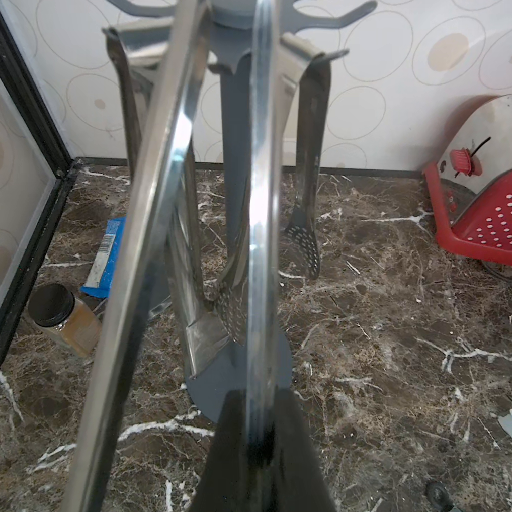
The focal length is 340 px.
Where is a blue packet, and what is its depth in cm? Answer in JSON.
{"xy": [96, 285], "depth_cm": 47.4}
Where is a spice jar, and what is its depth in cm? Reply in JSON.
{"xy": [59, 313], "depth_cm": 36.0}
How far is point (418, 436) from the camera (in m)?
0.404
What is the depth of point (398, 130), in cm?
63.2
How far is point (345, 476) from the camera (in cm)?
37.7
